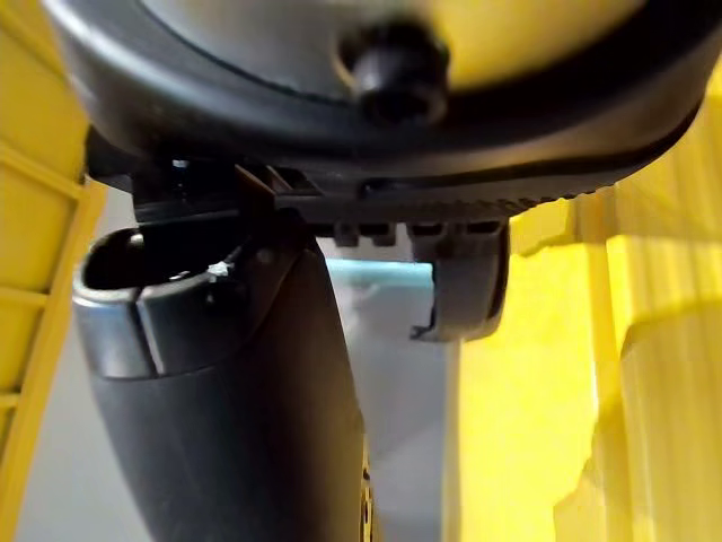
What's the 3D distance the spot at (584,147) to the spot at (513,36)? 25 mm
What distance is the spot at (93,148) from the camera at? 66 mm
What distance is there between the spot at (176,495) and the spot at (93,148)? 65 mm
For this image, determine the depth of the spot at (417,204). 67 mm
